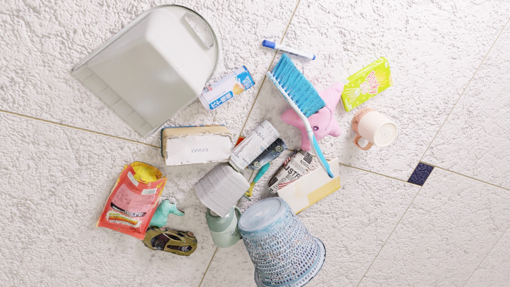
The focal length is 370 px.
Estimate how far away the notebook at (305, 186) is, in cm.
109.6
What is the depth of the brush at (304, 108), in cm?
89.9
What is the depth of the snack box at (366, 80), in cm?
100.5
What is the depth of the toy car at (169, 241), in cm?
102.4
